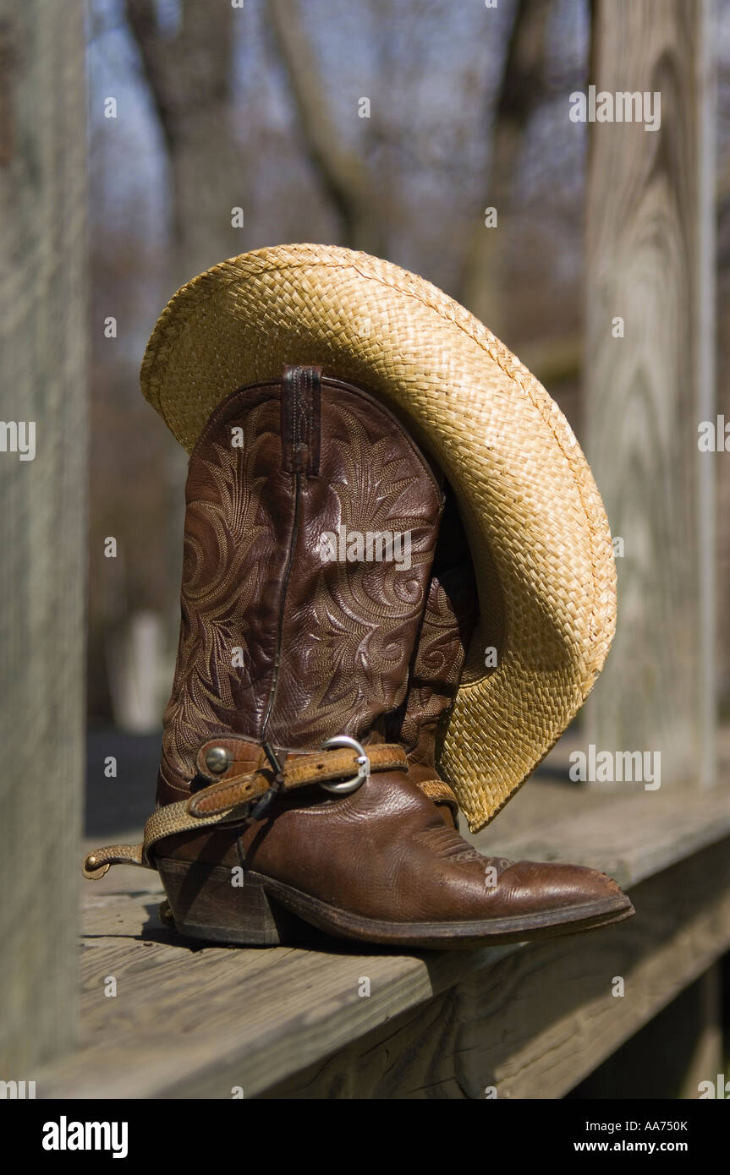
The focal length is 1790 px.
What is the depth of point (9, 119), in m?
0.860
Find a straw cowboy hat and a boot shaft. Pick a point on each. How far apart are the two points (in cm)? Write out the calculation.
Straw cowboy hat: pixel (471, 451), depth ≈ 110.7 cm
Boot shaft: pixel (298, 569), depth ≈ 109.8 cm
Difference in the image plane ≈ 13.0 cm
Depth difference = 110.7 - 109.8 = 0.9 cm
Total distance = √(difference in the image plane² + depth difference²) = √(13.0² + 0.9²) = 13.0 cm
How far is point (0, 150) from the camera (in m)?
0.857
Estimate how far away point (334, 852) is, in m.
1.072
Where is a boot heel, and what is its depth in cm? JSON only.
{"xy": [222, 906], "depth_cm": 110.8}
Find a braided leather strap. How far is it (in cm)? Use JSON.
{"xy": [237, 803], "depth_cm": 106.4}
